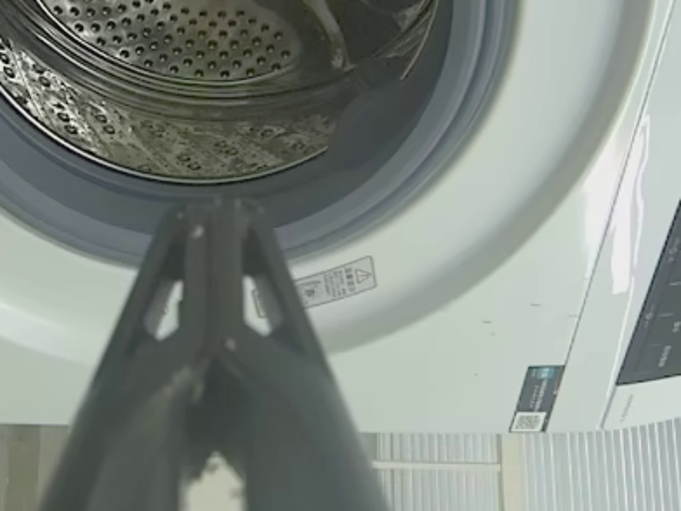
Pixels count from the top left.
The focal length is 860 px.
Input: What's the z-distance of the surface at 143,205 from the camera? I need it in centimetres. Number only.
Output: 54.5
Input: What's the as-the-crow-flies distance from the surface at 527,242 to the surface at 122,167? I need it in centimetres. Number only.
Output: 26.0
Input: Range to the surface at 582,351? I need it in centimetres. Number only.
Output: 60.1
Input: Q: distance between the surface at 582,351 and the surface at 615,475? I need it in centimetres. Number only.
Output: 119.4
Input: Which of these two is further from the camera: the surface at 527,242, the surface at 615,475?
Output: surface at 615,475
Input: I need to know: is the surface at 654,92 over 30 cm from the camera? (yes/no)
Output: Yes
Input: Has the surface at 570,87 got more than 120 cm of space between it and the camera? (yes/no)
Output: No
